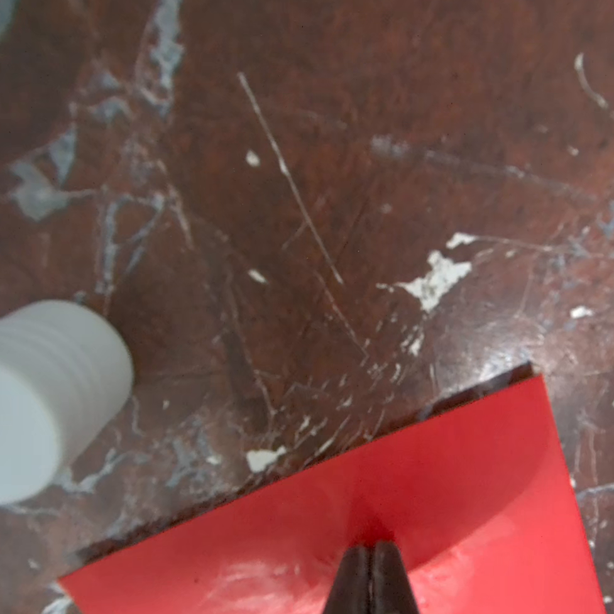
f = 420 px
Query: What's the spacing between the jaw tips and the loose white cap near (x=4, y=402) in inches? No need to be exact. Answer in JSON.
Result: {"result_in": 3}
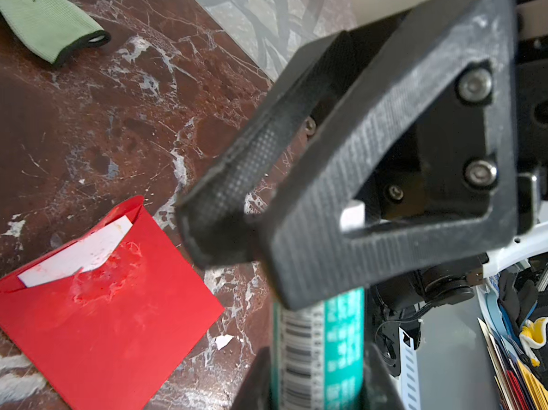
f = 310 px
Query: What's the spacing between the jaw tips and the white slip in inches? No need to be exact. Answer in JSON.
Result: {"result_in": 8}
